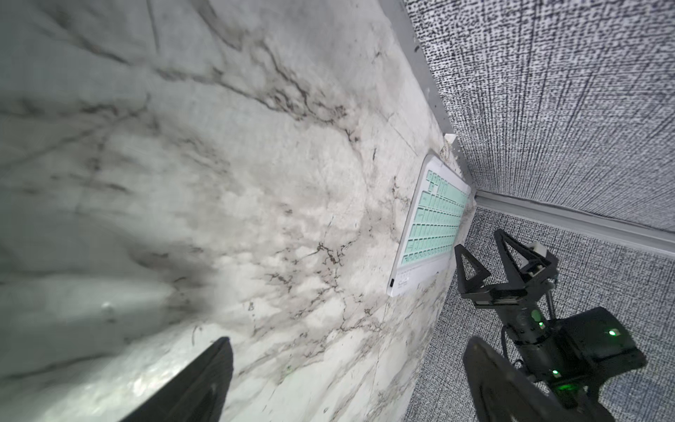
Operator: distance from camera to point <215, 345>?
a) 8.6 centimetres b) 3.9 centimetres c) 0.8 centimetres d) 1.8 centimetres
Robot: a)
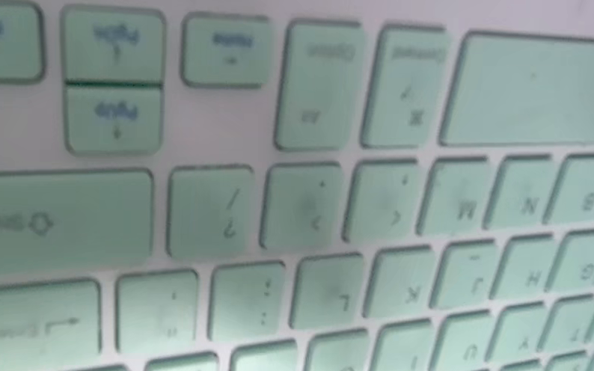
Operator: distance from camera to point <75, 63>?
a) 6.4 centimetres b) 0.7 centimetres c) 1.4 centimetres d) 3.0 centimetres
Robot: a)
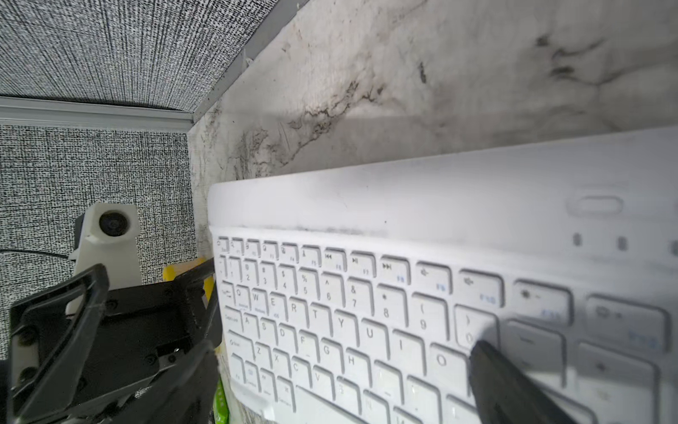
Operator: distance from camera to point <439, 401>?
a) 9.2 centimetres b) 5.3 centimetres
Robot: a)
